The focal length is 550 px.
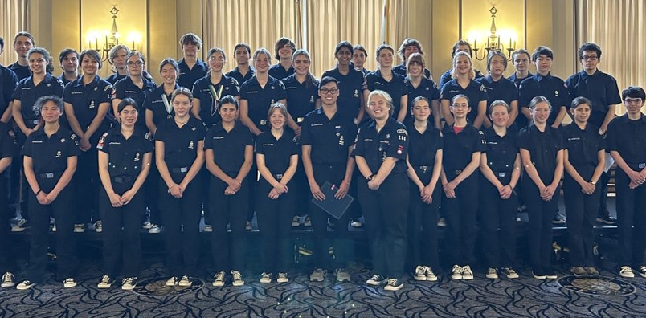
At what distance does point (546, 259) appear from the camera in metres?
4.43

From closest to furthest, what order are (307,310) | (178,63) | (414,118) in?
(307,310) < (414,118) < (178,63)

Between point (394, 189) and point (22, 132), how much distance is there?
10.1 feet

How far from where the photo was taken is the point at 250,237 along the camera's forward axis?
4.55 metres

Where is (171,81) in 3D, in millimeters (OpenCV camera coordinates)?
(-1263, -647, 4538)

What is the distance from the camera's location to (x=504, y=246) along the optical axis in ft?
14.7

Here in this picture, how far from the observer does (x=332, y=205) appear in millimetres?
4247

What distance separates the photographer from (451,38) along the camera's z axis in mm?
7696

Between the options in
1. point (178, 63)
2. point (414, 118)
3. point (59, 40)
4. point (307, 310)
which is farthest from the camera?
point (59, 40)

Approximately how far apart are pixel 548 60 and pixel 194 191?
3.33 m

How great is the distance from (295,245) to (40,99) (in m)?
2.34

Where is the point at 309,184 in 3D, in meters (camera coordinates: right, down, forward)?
(-0.10, 0.20, 4.27)

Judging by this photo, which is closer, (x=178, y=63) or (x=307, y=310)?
(x=307, y=310)

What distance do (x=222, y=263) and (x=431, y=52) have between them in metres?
4.80

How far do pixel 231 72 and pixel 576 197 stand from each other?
10.2 feet

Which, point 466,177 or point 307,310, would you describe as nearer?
point 307,310

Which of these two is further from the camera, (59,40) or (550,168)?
(59,40)

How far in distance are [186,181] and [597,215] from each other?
346 centimetres

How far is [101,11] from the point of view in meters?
7.28

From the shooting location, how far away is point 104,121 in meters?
4.57

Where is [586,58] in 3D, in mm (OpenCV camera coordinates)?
(2319, -890, 4895)

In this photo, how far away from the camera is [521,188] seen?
4454mm

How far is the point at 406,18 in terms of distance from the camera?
316 inches
